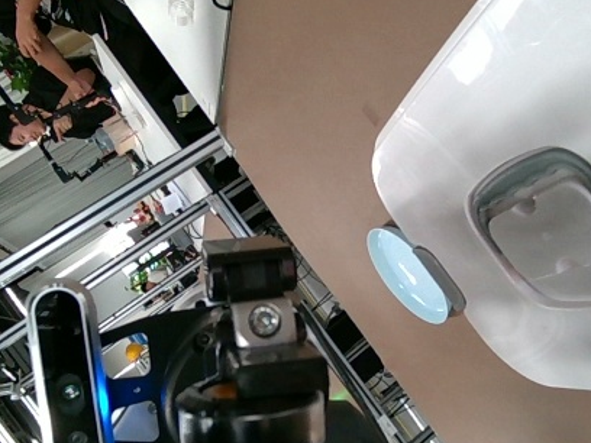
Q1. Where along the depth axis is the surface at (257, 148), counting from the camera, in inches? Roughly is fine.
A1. ~48 inches

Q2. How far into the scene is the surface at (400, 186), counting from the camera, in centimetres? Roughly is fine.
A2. ~43 centimetres

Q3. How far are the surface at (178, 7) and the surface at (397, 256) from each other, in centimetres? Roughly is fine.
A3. ~63 centimetres

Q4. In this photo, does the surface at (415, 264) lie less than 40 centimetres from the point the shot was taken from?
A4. nope

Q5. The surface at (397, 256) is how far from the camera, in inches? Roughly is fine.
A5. ~35 inches

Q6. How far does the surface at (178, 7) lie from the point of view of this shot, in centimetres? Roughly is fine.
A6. ~109 centimetres

